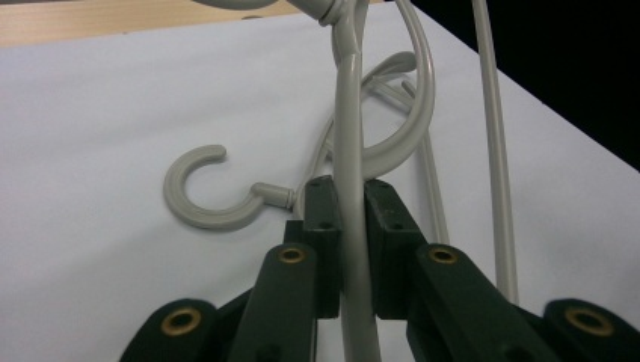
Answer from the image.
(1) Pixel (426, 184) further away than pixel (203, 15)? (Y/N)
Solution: N
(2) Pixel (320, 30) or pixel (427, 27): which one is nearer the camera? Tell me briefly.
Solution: Of the two, pixel (320, 30) and pixel (427, 27), the one nearest the camera is pixel (320, 30).
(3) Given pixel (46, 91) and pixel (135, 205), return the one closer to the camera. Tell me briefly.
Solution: Checking pixel (46, 91) against pixel (135, 205), the one with less depth is pixel (135, 205).
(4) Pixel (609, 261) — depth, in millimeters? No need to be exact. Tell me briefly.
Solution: The distance between the lens and pixel (609, 261) is 272 mm.
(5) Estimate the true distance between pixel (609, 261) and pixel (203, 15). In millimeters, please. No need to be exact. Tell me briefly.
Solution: The estimated distance from pixel (203, 15) to pixel (609, 261) is 454 mm.
